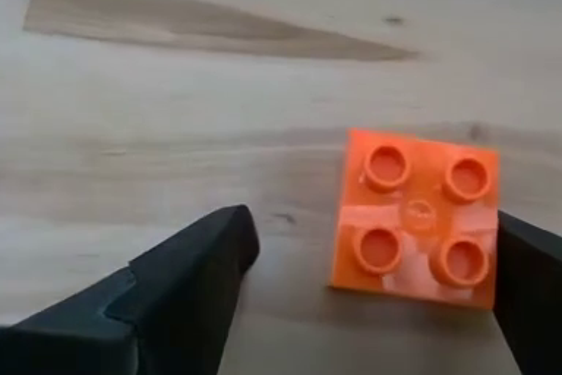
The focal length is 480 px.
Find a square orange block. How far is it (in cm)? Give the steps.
Location: (417, 218)
Edge pixels: (339, 207), (497, 230)
Size in pixels = sqrt((497 - 339)**2 + (230 - 207)**2) = 160 px
True size ~ 3.1 cm
Depth = focal length * true size / size in pixels = 480 * 3.1 / 160 = 9.3 cm
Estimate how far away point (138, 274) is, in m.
0.073
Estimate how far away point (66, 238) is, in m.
0.111
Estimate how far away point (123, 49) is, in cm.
12.7
